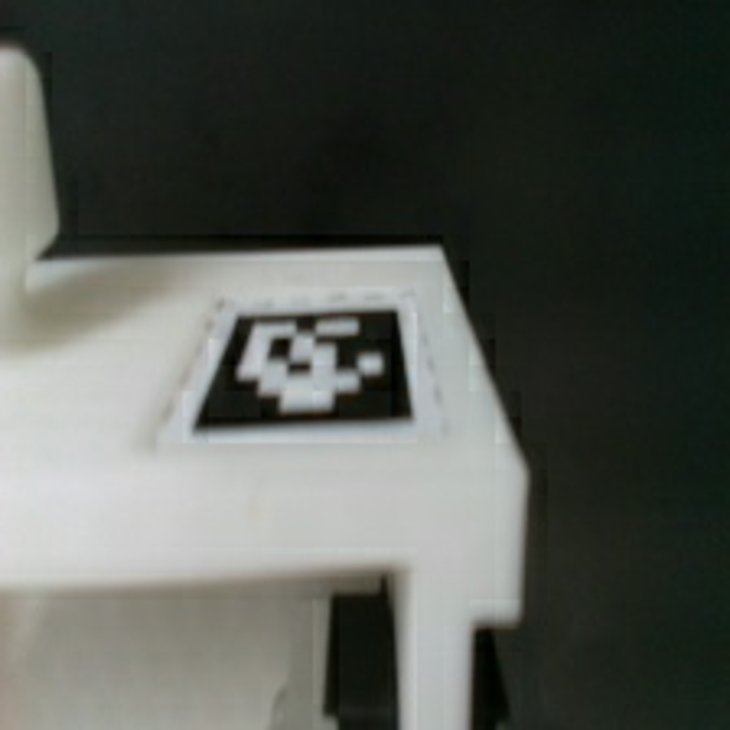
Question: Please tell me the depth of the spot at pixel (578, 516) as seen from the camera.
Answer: Roughly 5.6 inches.

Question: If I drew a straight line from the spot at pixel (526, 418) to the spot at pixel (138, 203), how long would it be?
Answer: Roughly 4.1 inches.

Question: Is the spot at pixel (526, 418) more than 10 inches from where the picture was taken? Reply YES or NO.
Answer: NO.

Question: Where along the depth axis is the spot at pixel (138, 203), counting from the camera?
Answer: Roughly 5.0 inches.

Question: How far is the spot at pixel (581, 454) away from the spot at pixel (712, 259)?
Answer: Roughly 1.6 inches.

